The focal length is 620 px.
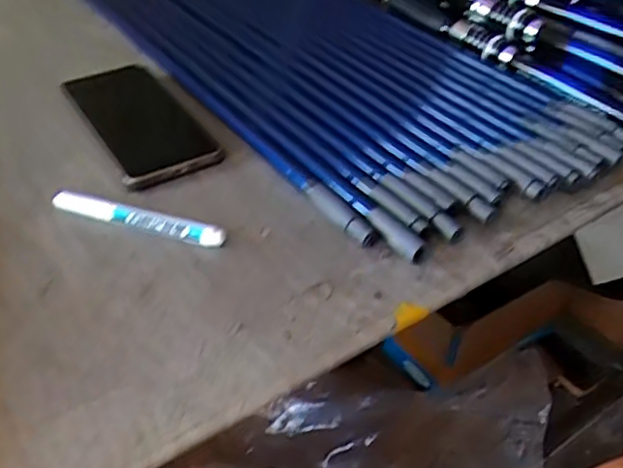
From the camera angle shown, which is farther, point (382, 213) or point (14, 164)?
point (14, 164)

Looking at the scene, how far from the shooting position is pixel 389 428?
0.953 meters

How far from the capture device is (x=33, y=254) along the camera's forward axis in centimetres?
38.8

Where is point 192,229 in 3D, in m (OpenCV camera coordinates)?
(-0.075, -0.003, 0.389)

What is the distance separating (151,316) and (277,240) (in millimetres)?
94

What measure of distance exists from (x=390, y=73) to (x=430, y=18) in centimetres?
12.9

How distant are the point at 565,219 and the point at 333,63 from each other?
0.256 metres

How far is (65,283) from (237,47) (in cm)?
31.2

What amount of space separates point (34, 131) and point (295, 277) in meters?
0.261

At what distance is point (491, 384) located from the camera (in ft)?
3.217

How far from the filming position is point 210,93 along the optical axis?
525 millimetres

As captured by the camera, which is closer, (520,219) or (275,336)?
(275,336)

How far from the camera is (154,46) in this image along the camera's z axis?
0.593m

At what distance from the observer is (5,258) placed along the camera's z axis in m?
0.385

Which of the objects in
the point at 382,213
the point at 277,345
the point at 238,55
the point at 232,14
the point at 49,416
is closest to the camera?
the point at 49,416

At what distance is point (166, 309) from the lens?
354 millimetres

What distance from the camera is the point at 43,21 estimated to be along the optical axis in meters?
0.646

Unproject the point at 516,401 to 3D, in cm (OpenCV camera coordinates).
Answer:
(31.7, 26.0, 96.5)

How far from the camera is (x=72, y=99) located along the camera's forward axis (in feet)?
1.683

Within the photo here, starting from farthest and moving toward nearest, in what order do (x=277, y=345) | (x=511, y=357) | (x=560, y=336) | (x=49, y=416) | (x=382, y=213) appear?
(x=560, y=336) → (x=511, y=357) → (x=382, y=213) → (x=277, y=345) → (x=49, y=416)

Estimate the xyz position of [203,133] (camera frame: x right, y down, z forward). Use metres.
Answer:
(-0.084, -0.078, 0.484)

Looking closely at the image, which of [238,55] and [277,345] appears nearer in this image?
[277,345]

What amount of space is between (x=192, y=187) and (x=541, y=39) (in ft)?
1.138
